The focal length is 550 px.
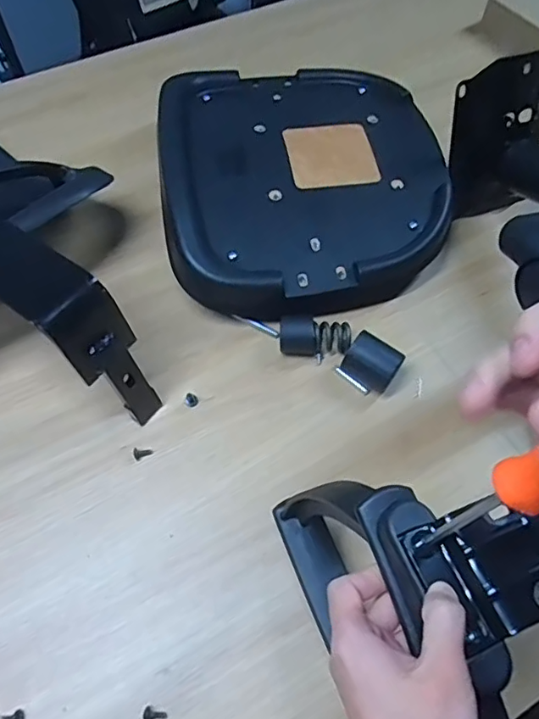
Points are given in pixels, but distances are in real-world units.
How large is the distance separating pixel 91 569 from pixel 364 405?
1.216ft

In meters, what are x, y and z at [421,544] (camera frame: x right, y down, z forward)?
(0.093, 0.113, 0.333)

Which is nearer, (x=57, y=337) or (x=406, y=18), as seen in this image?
(x=57, y=337)

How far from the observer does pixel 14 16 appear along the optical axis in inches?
48.29

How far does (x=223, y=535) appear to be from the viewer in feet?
2.008

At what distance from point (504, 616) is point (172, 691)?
0.372m

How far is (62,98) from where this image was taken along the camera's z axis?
1131 mm

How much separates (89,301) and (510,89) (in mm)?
612

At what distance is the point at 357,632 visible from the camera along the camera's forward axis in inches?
12.04

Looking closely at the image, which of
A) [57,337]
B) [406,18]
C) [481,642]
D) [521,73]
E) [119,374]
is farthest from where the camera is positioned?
[406,18]

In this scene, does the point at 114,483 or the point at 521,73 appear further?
the point at 521,73

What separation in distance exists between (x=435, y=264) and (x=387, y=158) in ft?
0.568

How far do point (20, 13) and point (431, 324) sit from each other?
3.811 feet

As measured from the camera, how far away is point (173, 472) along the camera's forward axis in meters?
0.643

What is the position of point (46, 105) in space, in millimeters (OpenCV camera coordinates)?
(-460, -523, 1123)

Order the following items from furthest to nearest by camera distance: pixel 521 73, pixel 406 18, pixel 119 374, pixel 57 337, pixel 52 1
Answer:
pixel 406 18
pixel 52 1
pixel 521 73
pixel 119 374
pixel 57 337

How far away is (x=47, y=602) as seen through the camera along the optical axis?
573 mm

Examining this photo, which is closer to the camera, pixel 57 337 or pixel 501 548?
pixel 501 548

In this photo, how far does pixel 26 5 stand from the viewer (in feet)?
3.977

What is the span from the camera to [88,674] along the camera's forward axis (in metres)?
0.545

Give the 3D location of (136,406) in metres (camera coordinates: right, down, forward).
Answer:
(-0.157, 0.056, 0.645)

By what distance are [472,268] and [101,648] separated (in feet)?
2.216

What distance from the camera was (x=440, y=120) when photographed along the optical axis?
83.7 centimetres
